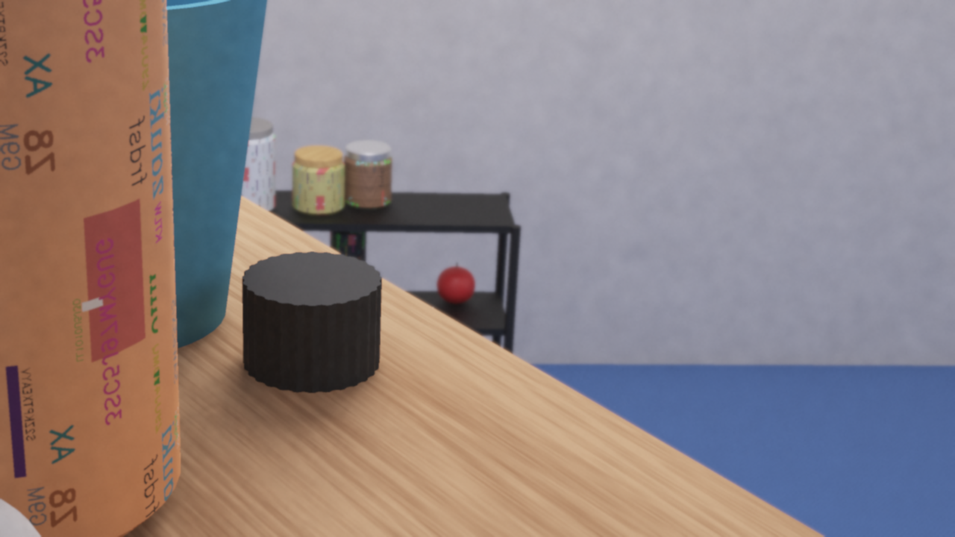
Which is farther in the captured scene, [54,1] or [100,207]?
[100,207]

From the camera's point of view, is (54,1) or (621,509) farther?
(621,509)

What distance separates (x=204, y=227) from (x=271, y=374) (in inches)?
1.73

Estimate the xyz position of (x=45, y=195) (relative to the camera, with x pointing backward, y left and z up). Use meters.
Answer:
(-0.272, 0.080, 0.014)

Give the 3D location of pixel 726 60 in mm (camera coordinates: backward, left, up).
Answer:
(-3372, -568, 475)

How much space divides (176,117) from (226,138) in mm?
20

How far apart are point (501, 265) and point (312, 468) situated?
2.228 m

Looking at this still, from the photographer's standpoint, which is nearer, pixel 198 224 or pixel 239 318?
pixel 198 224

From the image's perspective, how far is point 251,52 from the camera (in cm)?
38.8

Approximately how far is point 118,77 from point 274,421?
0.398ft

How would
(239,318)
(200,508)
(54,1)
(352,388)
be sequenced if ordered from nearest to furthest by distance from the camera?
(54,1)
(200,508)
(352,388)
(239,318)

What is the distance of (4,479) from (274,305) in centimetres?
10.3

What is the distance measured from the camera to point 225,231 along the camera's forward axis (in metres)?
0.405

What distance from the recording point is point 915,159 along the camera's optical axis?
3.509 meters

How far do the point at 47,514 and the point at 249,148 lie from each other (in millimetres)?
2061

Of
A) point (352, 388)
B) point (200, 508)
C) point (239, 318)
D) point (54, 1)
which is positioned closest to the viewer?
point (54, 1)

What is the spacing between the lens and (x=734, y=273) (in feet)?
11.751

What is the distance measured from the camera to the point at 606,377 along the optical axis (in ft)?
11.743

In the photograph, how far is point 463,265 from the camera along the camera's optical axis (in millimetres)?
3508

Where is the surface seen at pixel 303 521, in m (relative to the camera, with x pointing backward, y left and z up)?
(-0.329, 0.039, -0.056)

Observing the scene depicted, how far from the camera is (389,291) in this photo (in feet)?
1.478

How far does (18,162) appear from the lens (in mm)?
267

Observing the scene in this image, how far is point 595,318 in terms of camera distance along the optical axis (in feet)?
11.793
